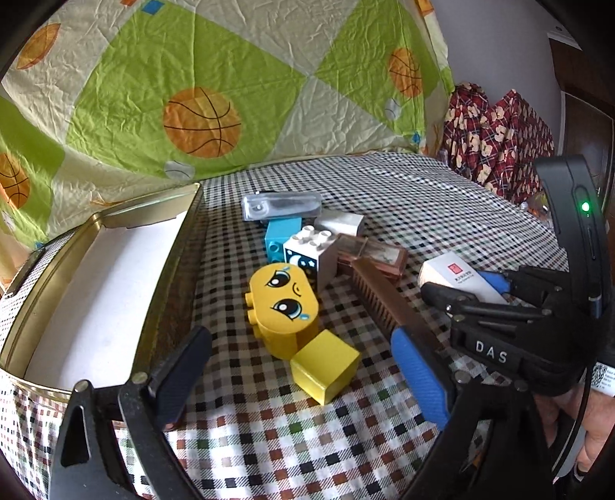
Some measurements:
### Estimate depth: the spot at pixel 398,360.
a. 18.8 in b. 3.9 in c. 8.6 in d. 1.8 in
b

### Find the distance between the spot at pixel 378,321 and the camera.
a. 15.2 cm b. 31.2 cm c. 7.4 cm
a

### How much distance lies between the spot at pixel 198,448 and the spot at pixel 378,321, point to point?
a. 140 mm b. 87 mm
a

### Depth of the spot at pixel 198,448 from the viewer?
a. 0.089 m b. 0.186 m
a

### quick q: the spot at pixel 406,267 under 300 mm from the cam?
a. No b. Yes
b

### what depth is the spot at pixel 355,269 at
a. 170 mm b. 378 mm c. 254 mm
a

